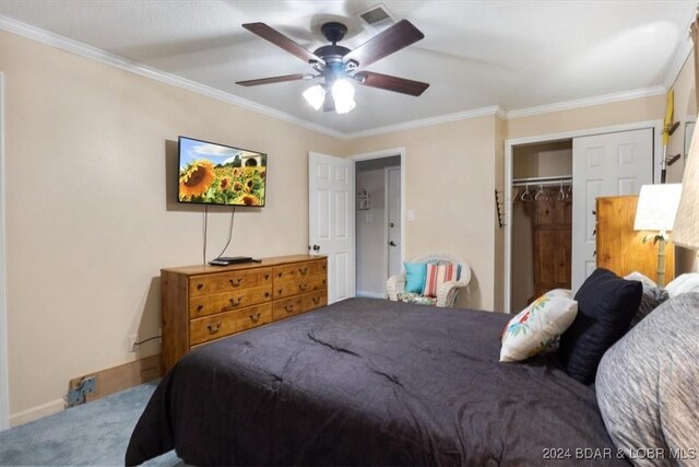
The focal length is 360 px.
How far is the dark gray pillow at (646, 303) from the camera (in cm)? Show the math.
Edges: (632, 272), (632, 327)
True size ≈ 22.0 cm
Size in pixels = 327 - 272 = 55 px
Distance = focal length · true size / size in pixels = 360 · 22.0 / 55 = 144.0 cm
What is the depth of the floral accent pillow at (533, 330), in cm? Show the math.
Edges: (499, 361), (577, 301)
True size ≈ 37.8 cm
Size in pixels = √((577 - 499)² + (361 - 301)²) = 98 px
Distance = focal length · true size / size in pixels = 360 · 37.8 / 98 = 138.9 cm
